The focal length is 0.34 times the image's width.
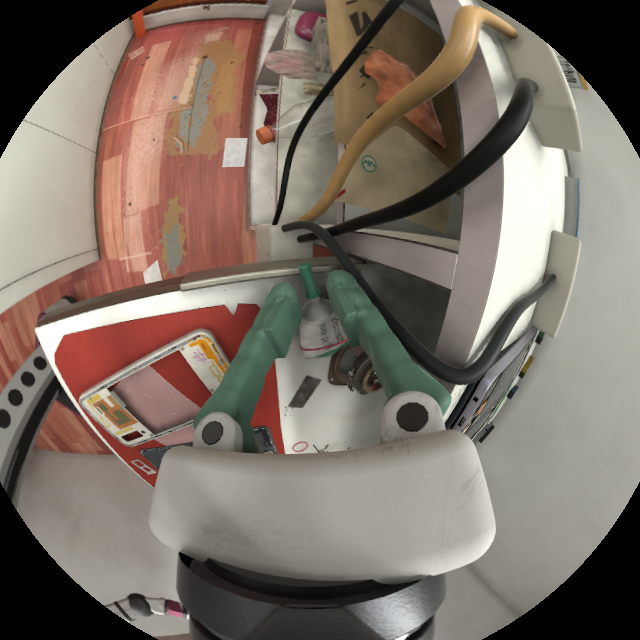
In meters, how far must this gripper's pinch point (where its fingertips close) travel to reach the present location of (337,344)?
0.054

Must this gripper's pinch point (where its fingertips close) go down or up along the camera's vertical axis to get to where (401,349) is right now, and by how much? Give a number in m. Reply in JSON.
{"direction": "down", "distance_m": 0.025}

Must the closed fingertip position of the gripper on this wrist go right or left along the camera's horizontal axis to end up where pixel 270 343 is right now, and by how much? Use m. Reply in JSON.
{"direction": "left", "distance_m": 0.021}

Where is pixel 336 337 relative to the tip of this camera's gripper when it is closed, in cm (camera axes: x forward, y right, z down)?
(3.4, 1.7, 2.8)

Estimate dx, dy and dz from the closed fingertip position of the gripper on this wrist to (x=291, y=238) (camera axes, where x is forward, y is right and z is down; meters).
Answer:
(0.059, -0.023, -0.063)

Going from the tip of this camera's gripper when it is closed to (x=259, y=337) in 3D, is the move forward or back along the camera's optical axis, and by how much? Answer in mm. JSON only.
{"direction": "back", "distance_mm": 34}

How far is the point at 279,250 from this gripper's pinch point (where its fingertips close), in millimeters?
85

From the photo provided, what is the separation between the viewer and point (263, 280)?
5.51 inches

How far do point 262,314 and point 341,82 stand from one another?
10.76 inches

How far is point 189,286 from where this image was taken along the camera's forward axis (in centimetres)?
11.3

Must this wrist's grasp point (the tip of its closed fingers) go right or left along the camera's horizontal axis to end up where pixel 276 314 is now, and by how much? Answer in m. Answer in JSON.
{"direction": "left", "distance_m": 0.019}

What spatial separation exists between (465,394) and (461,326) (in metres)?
0.047

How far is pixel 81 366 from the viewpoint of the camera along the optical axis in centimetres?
9.3

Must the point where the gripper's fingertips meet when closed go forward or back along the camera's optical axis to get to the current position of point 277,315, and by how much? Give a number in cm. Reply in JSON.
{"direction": "back", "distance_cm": 2.7}

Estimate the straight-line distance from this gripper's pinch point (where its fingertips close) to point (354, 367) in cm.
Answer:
7.9

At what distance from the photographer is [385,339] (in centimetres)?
8.1

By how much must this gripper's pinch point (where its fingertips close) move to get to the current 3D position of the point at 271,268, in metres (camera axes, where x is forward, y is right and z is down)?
(0.000, -0.028, -0.019)

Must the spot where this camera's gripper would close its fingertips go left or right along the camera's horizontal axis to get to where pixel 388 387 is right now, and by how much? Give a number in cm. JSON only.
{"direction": "right", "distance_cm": 2.8}

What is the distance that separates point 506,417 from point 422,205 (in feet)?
2.111

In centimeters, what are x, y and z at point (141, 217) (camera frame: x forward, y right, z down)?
(49.9, -60.9, -35.0)
